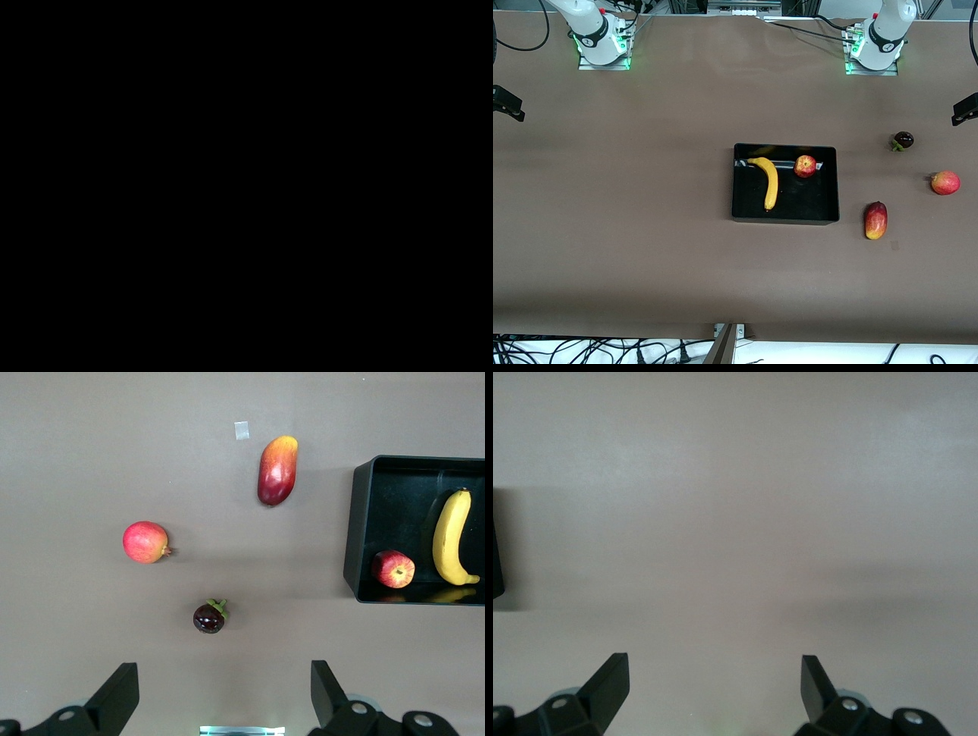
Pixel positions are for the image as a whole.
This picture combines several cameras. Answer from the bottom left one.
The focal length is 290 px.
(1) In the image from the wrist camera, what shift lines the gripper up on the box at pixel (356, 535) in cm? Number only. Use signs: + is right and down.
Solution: 20.4, -7.0
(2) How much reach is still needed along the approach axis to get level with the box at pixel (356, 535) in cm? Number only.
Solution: 35.3
